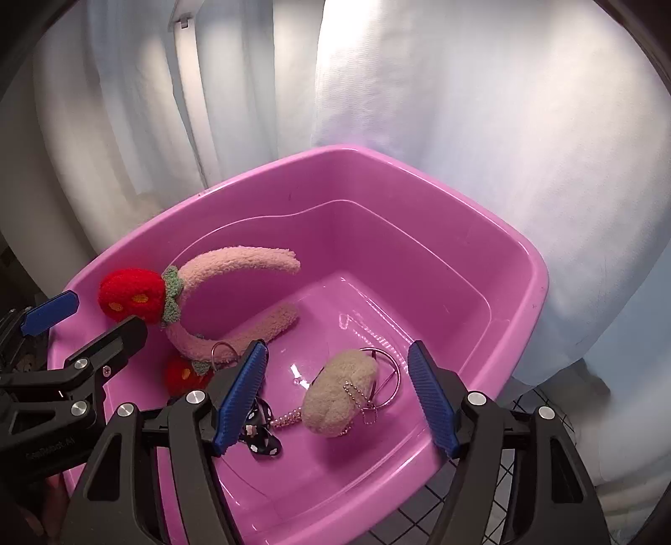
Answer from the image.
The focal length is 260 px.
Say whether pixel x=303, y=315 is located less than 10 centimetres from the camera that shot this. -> No
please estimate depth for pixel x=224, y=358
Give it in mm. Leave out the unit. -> 272
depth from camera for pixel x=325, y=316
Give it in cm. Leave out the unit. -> 33.0
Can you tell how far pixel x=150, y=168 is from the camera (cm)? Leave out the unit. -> 32.1
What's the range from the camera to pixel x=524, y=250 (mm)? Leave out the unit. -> 150
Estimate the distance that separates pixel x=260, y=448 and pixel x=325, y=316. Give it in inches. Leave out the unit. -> 7.1
